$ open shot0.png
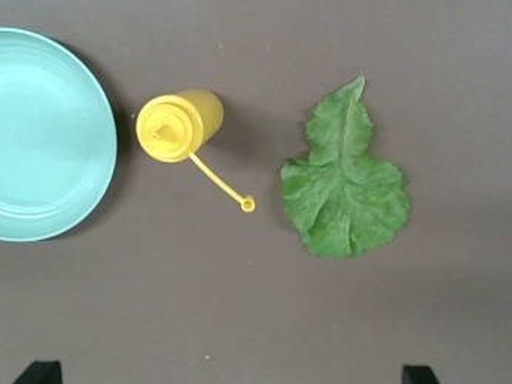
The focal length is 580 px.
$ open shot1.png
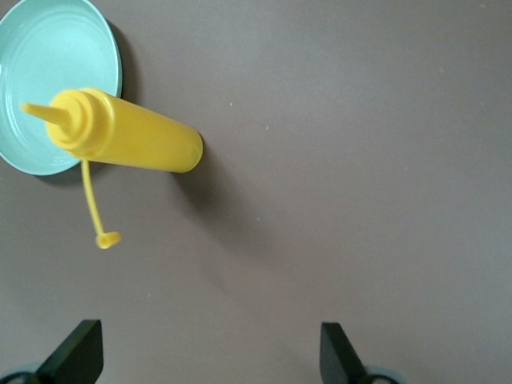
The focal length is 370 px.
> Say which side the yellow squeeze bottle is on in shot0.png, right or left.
left
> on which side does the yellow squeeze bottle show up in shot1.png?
left
